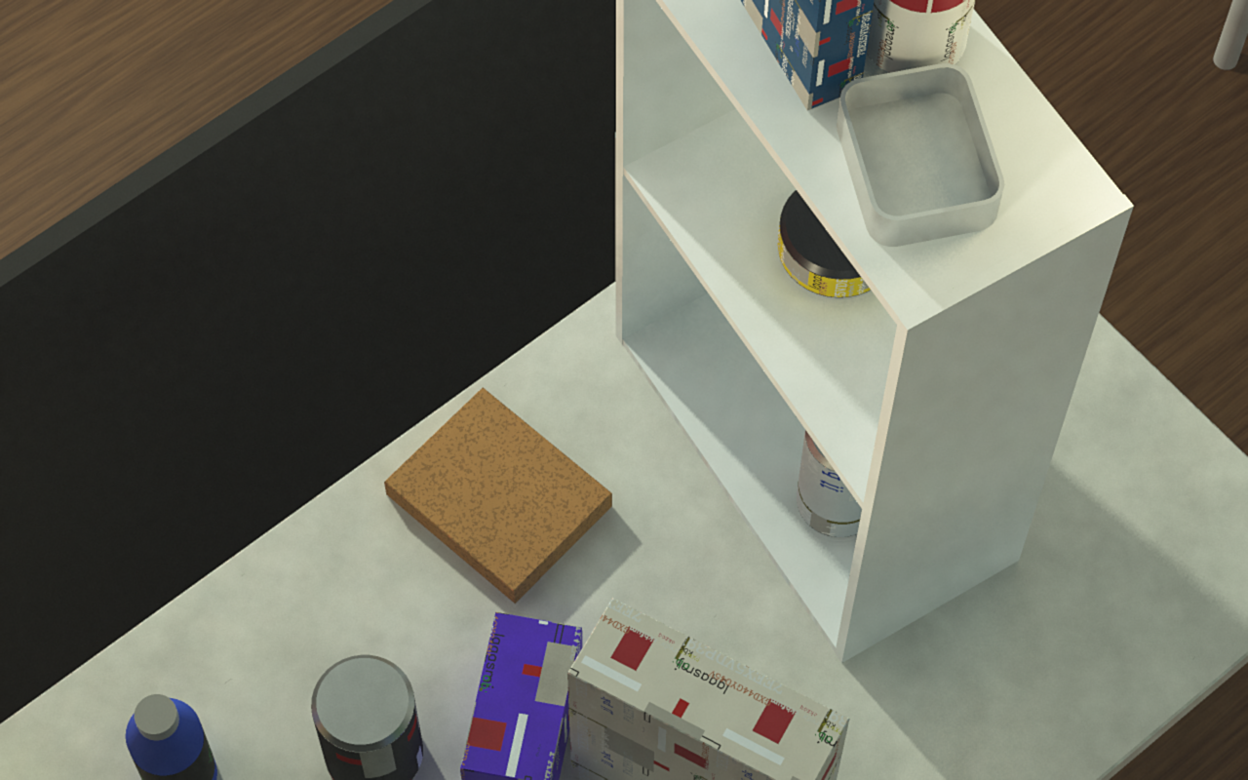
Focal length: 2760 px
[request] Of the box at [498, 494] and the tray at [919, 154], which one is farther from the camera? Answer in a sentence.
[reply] When the tray at [919, 154] and the box at [498, 494] are compared by camera distance, the farther is the box.
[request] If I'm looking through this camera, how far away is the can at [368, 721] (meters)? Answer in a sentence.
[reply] The can at [368, 721] appears at a camera distance of 1.97 metres.
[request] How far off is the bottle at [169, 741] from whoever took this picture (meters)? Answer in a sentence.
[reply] Looking through the camera, the bottle at [169, 741] is about 1.96 metres away.
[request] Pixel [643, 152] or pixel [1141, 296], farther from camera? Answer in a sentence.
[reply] Checking pixel [643, 152] against pixel [1141, 296], the farther from the camera turns out to be pixel [1141, 296].
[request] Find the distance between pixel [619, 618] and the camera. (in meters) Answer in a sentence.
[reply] Pixel [619, 618] appears at a camera distance of 1.90 metres.
